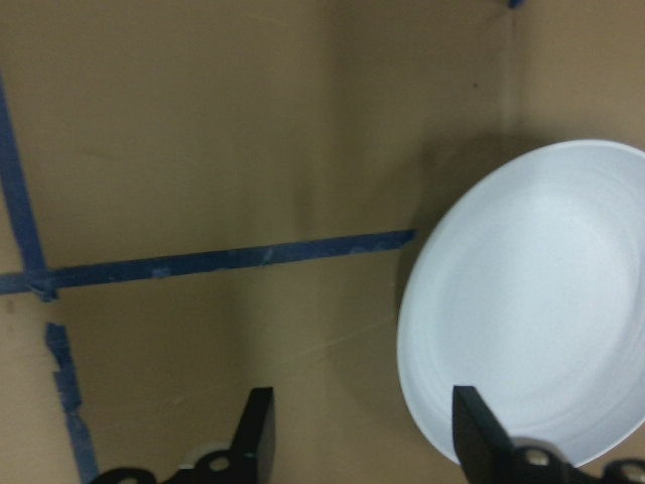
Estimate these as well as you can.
> what depth is the spot at (462, 165) at
Measure in centimetres.
24.9 cm.
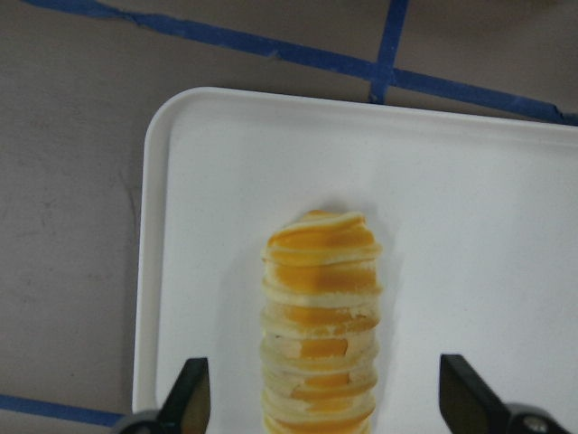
> what depth is the spot at (352, 382) at
Measure in centimetres.
22.1 cm.
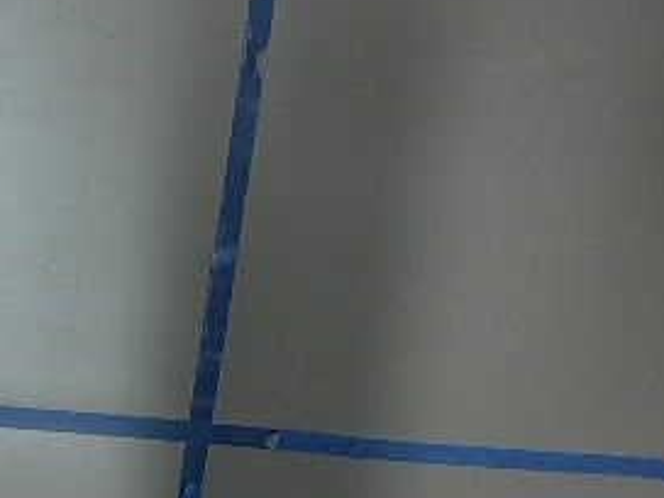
> what depth is the spot at (330, 255) at
Measure in centimetres.
48.4 cm.
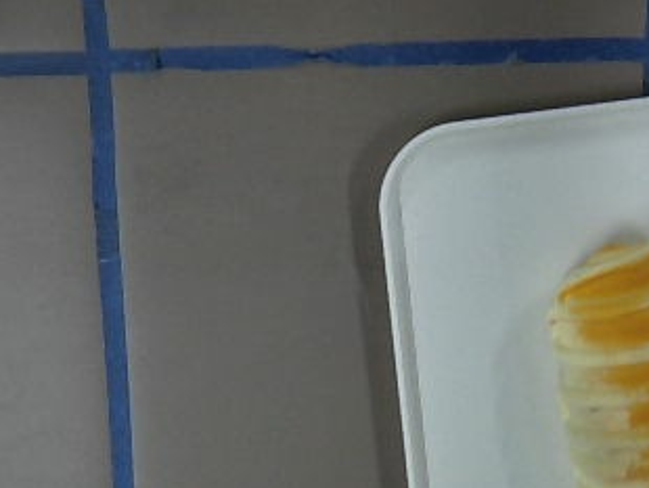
> what depth is the spot at (164, 348) at
Measure in centimetres.
43.6 cm.
